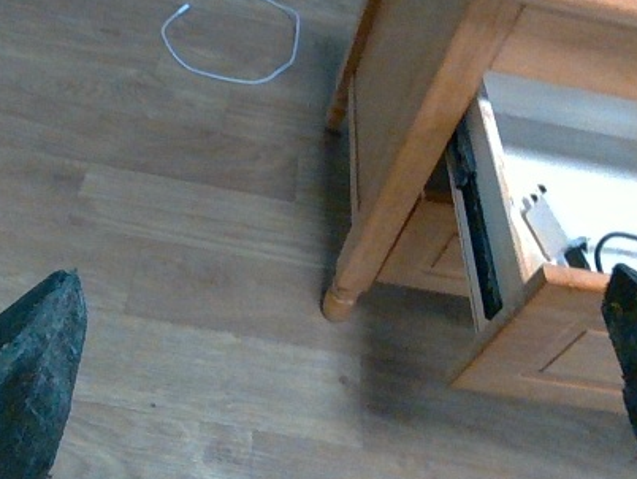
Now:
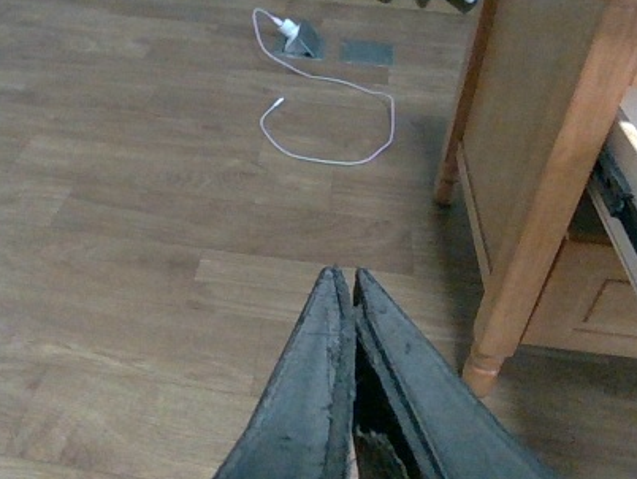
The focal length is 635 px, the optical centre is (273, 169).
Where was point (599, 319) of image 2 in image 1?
[445, 265]
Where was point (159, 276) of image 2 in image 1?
[42, 189]
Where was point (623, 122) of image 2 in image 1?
[481, 100]
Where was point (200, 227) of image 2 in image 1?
[89, 139]
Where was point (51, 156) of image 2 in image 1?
out of view
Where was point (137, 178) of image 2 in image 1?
[25, 81]
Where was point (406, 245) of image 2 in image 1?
[292, 170]
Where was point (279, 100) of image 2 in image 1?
[184, 7]
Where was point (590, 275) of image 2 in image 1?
[439, 229]
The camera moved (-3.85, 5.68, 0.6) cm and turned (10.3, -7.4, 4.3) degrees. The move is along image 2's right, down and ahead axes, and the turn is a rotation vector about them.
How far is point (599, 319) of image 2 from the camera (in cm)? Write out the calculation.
Same point in image 1: (445, 265)
Lens distortion: small
With the camera's turn undone = (445, 265) rotated by (-10.3, 7.4, -4.3) degrees = (559, 376)
Disparity in y = 376 - 319 = 57 px
Pixels from centre = 376 - 169 = 207 px
Depth = (focal length · move down - pixels from centre · move ahead) / disparity = (635 · 5.68 - 207 · 0.6) / 57 = (3606.8 - 124.2) / 57 = 3482.6 / 57 = 61.1 cm
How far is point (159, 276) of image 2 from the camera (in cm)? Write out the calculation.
Same point in image 1: (42, 189)
Lens distortion: small
With the camera's turn undone = (42, 189) rotated by (-10.3, 7.4, -4.3) degrees = (133, 316)
Disparity in y = 316 - 276 = 40 px
Pixels from centre = 316 - 169 = 147 px
Depth = (focal length · move down - pixels from centre · move ahead) / disparity = (635 · 5.68 - 147 · 0.6) / 40 = (3606.8 - 88.2) / 40 = 3518.6 / 40 = 88.0 cm
